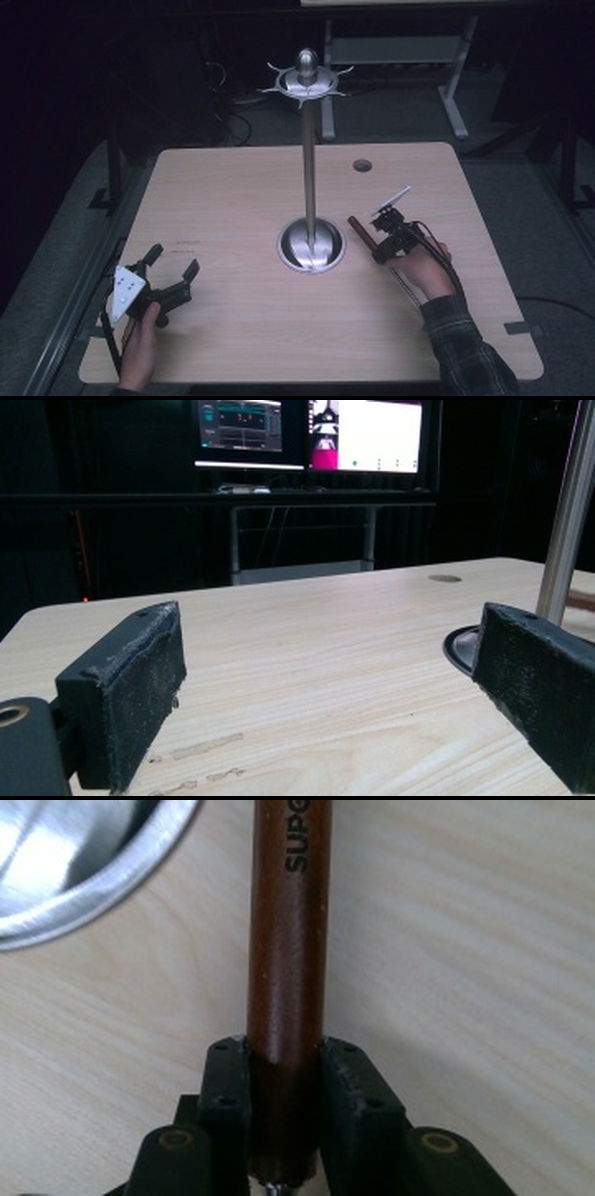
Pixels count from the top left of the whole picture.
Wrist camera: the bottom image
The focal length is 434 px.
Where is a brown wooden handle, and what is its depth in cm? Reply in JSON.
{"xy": [289, 989], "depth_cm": 8.6}
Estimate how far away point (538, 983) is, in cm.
11.8
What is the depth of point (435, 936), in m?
0.121
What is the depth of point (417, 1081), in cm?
12.0
